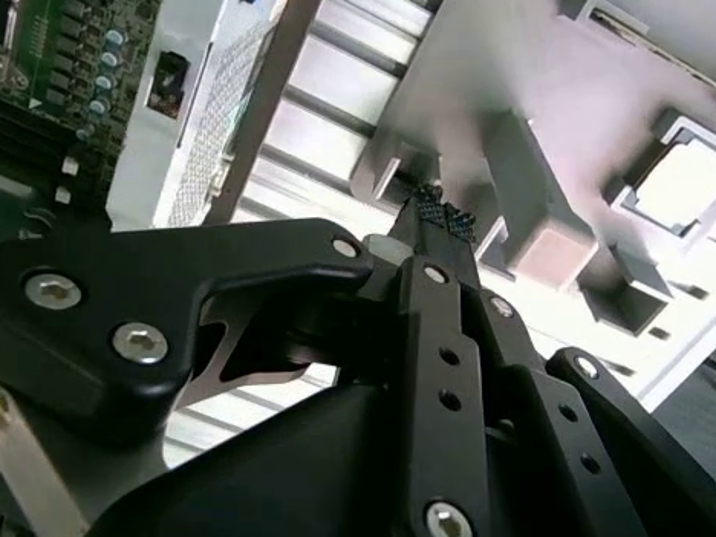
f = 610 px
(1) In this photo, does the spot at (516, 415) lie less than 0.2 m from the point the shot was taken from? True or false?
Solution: True.
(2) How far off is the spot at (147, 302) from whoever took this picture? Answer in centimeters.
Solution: 8.1 cm.
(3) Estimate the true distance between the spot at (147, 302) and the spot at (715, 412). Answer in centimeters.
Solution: 180.4 cm.
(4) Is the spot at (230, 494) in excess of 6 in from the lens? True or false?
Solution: False.
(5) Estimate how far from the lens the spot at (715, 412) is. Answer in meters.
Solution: 1.554 m.
